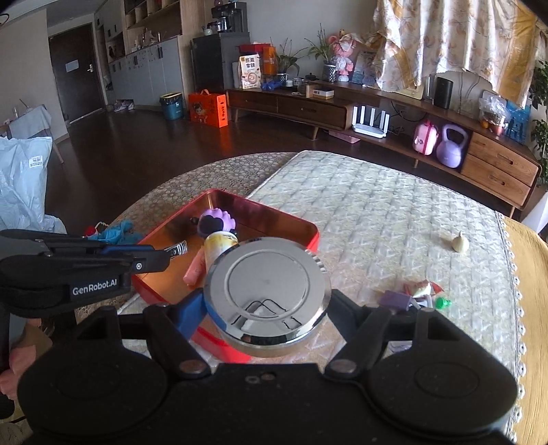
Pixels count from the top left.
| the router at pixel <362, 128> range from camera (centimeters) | 161 |
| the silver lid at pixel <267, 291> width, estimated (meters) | 0.06 |
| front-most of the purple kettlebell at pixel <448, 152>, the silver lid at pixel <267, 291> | silver lid |
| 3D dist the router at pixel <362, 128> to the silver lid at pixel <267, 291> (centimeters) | 181 |
